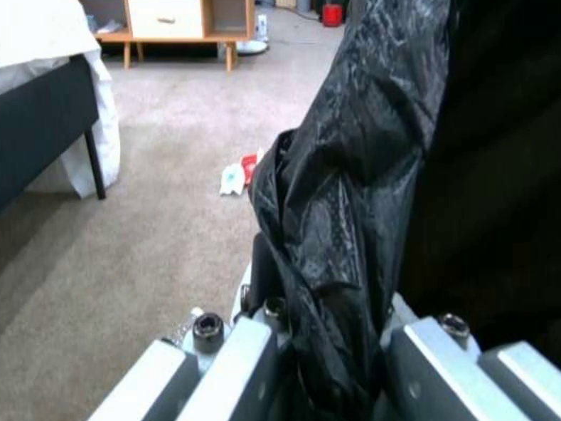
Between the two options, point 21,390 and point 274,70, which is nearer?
point 21,390

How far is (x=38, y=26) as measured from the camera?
789mm

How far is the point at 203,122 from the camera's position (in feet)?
5.31

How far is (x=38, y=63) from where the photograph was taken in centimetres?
80.0

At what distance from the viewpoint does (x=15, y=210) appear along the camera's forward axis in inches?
41.82

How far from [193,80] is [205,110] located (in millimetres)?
472

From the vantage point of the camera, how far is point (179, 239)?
971 millimetres

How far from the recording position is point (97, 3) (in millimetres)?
2308

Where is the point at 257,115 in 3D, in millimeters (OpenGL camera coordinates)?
(-110, 351, -1710)

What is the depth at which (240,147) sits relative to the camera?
142.4 centimetres

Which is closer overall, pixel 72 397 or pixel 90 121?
pixel 72 397

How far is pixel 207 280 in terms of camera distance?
2.802ft

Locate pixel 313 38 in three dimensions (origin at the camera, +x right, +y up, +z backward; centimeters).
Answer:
(30.1, 117.5, -320.1)

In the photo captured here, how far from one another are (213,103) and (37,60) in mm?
1063

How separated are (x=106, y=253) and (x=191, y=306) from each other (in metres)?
0.30

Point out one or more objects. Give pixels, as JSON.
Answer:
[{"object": "black bag", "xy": [345, 204]}]

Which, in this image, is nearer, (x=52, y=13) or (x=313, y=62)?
(x=52, y=13)

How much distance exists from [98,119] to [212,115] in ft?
2.26
